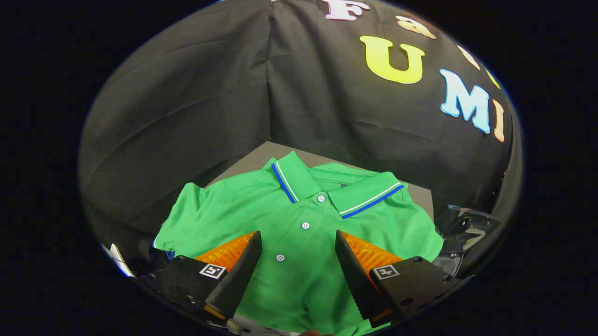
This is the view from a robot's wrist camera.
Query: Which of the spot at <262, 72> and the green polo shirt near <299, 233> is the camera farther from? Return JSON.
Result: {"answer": "spot at <262, 72>"}
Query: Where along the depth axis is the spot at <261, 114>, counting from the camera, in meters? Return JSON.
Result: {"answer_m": 0.709}
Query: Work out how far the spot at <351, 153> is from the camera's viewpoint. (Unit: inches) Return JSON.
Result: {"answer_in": 31.2}
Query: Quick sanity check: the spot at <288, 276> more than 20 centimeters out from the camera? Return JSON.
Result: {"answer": false}
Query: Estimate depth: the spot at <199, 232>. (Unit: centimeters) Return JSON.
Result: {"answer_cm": 15.5}
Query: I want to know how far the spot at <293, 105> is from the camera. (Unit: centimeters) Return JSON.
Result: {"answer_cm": 70.7}
